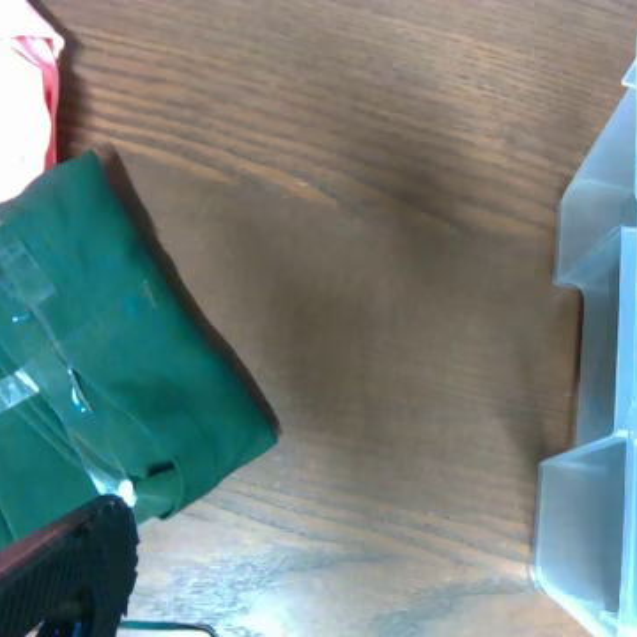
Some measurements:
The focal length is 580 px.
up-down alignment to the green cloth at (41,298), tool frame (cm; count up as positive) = -3.1
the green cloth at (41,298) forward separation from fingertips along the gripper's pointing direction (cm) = 16.0
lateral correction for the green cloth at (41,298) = left
